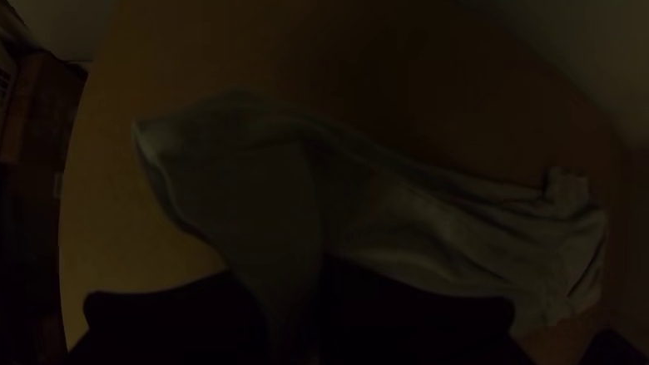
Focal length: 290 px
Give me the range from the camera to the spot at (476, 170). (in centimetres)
26.5
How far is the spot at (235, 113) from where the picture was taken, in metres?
0.173
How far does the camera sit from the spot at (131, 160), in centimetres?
18.6
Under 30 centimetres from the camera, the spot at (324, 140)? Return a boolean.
true
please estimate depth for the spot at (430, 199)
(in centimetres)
21.5
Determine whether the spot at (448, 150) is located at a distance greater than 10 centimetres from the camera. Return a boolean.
true
